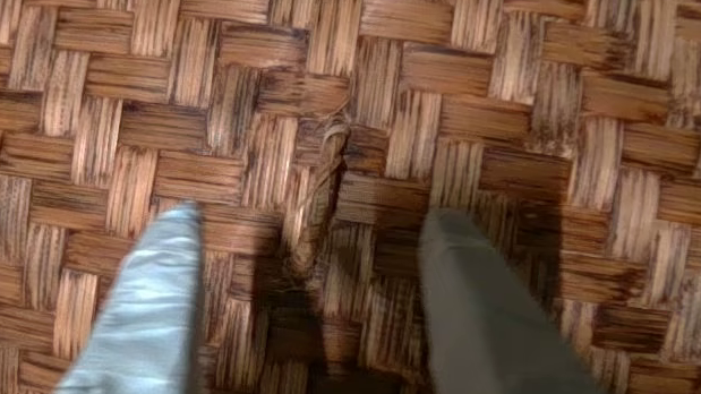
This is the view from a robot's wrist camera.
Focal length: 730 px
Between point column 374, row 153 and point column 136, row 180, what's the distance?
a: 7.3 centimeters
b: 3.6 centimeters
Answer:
a
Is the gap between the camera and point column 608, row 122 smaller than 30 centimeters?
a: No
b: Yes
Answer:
b
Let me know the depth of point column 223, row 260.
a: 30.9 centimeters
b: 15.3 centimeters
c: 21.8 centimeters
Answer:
c
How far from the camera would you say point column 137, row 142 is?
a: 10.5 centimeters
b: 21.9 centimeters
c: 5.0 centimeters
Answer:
b
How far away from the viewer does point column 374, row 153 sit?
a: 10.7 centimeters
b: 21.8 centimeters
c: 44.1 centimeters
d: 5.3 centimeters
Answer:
b
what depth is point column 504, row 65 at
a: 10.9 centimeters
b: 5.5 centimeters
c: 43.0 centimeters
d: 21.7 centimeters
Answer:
d
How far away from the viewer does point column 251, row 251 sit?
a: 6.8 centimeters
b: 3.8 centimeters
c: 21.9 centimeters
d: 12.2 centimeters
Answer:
c
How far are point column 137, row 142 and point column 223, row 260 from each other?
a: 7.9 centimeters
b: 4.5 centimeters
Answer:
b
